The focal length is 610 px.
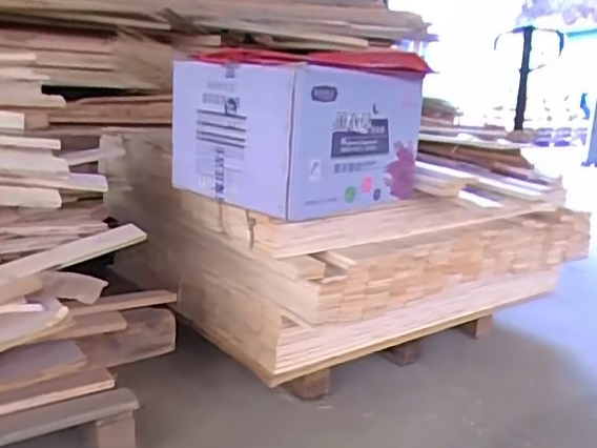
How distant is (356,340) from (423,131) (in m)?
0.716

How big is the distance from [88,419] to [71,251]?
0.352 m

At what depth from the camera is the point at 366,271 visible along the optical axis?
1.359 meters

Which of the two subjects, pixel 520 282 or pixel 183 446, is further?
pixel 520 282

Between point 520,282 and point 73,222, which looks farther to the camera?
point 520,282

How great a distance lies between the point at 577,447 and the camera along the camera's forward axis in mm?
1483

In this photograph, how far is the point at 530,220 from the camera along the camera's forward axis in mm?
1874

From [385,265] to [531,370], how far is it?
758mm

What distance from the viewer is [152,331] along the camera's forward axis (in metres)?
1.435

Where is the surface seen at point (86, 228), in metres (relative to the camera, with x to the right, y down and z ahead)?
(-0.464, 0.010, 1.331)

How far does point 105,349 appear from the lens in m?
1.382

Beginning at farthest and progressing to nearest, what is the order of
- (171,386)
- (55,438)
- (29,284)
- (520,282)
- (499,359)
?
(520,282)
(499,359)
(171,386)
(55,438)
(29,284)

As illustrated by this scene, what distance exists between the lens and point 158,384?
157.1cm

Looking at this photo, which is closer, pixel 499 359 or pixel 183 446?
pixel 183 446

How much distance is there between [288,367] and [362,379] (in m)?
0.310

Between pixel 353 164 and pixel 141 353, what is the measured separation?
67.9cm

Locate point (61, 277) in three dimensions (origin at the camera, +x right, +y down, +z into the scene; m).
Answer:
(-0.459, 0.103, 1.176)

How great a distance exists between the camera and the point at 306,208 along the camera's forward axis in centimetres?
120.8

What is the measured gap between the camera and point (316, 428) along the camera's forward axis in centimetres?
154.4

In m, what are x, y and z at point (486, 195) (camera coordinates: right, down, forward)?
(0.517, -0.080, 1.676)

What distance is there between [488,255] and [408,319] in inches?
11.85

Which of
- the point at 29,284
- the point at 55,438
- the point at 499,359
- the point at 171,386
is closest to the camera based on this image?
the point at 29,284

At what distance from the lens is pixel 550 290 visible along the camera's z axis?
216.5 centimetres
